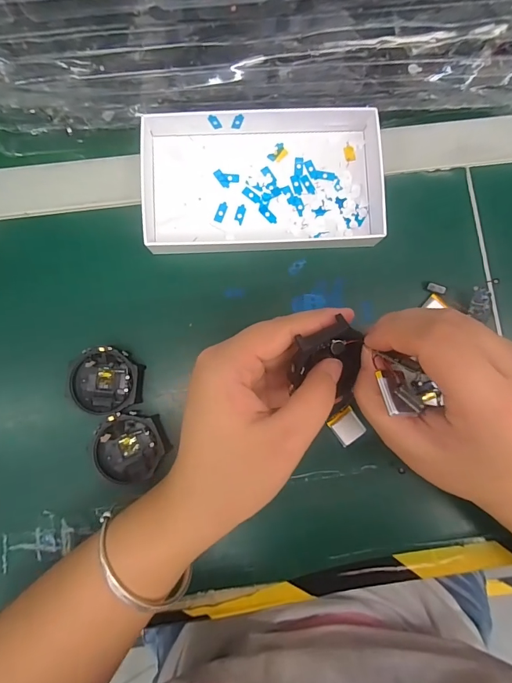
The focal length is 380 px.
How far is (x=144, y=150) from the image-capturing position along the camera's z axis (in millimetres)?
267

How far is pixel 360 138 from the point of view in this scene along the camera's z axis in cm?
29.7

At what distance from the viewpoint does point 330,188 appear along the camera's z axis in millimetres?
296

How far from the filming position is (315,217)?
29.6 cm

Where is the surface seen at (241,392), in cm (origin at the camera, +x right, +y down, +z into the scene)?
(-0.7, 2.4, 18.5)

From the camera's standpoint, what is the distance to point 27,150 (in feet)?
1.008

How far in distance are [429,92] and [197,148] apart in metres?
0.188

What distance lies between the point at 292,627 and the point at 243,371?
0.818 feet

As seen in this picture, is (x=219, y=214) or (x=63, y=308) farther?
(x=63, y=308)

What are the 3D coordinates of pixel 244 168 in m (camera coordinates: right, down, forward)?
(-0.010, -0.138, 0.294)

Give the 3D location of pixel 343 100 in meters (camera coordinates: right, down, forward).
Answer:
(0.069, -0.190, 0.292)

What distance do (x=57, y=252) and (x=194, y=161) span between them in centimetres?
35.1

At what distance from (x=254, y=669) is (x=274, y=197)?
0.334 metres

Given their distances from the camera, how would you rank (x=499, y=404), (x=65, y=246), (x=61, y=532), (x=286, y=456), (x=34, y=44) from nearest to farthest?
(x=499, y=404)
(x=286, y=456)
(x=34, y=44)
(x=61, y=532)
(x=65, y=246)

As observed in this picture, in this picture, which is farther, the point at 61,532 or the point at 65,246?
the point at 65,246

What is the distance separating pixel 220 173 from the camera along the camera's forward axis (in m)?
0.294

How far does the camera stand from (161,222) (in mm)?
290

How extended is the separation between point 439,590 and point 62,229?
24.67 inches

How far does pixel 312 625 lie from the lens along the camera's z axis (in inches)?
12.45

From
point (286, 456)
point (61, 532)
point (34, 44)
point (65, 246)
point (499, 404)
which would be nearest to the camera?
point (499, 404)

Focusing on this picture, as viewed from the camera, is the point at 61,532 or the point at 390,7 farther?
the point at 61,532

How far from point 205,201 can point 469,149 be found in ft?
0.730

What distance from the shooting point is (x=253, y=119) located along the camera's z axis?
0.929 ft
